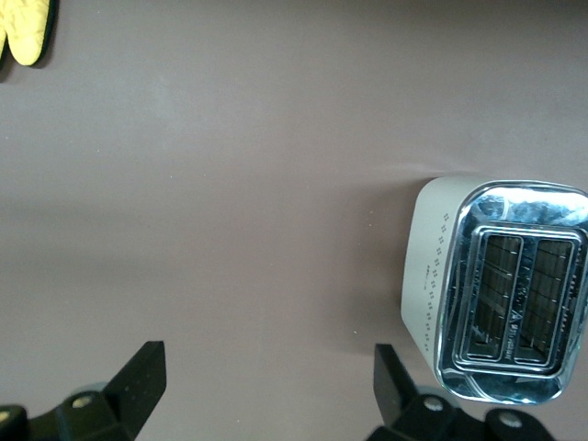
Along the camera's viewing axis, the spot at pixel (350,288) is 22 in out.
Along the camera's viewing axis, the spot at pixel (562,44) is 20 in out.
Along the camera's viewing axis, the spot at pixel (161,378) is 6 in out.
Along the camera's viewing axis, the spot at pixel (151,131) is 21 in out.
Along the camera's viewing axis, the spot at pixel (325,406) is 23 in out.
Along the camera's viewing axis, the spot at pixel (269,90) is 21 in out.
